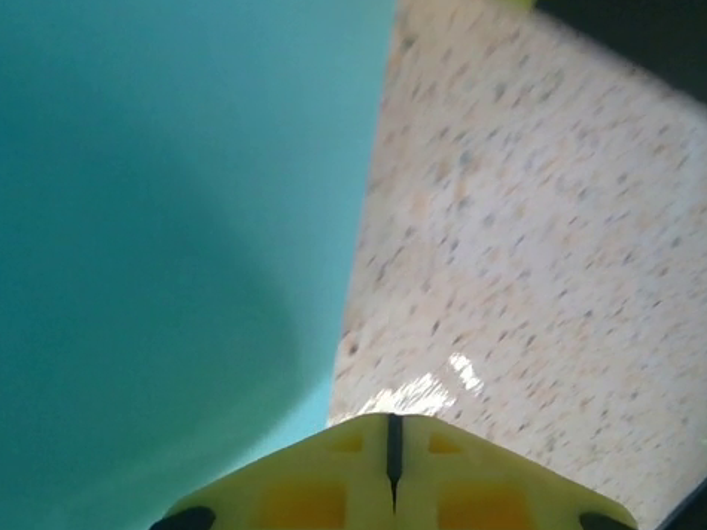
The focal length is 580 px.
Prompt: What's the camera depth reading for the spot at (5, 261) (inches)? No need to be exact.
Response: 3 in

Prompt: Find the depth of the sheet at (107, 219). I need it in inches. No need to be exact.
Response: 3 in

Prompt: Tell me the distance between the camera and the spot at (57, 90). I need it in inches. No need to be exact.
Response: 3 in

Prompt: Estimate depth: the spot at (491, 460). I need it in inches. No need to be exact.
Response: 3 in

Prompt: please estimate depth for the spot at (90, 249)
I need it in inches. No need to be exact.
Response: 3 in

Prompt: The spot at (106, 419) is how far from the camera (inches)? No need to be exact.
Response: 4 in

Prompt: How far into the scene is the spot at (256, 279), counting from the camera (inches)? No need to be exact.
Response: 4 in

